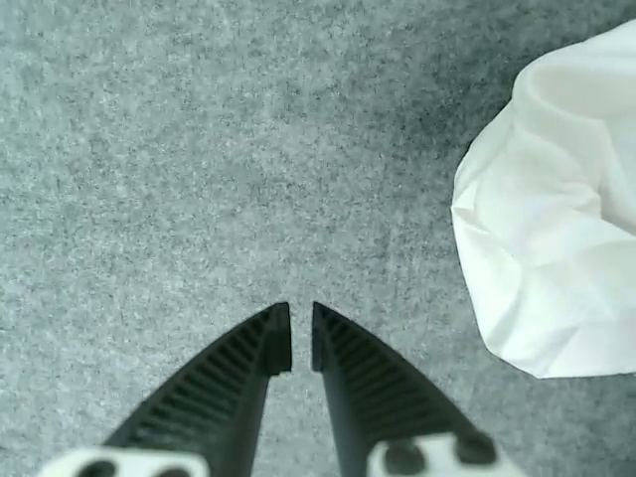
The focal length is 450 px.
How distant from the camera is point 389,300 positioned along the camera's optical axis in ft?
0.75

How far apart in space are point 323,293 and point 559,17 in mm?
165

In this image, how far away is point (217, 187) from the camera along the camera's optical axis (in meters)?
0.23

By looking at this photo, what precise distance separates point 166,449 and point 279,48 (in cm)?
18.3

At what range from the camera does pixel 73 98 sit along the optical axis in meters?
0.23

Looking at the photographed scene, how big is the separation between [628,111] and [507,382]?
137 millimetres

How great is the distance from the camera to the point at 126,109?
225 millimetres

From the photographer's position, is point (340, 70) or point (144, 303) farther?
point (144, 303)

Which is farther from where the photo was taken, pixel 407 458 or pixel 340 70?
pixel 340 70

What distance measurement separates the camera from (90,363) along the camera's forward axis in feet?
0.85

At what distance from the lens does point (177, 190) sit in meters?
0.23

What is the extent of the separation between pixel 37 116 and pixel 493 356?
0.865 ft

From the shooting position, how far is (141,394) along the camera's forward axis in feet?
0.85

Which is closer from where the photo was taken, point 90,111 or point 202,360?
point 202,360

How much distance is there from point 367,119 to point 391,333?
10.8 cm

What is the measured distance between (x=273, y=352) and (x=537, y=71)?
150 mm

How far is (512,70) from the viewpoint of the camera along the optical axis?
20.1 centimetres

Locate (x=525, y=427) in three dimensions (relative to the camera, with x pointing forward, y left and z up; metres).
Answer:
(0.233, -0.108, -0.097)

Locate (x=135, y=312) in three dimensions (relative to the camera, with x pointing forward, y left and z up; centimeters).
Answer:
(24.8, 10.0, -3.9)

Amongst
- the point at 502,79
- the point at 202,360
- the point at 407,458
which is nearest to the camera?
the point at 407,458

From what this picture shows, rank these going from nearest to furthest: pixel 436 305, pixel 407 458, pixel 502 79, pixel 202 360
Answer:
1. pixel 407 458
2. pixel 202 360
3. pixel 502 79
4. pixel 436 305

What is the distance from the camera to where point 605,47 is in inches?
7.00

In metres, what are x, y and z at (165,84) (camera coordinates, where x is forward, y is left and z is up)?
(0.220, 0.074, 0.076)
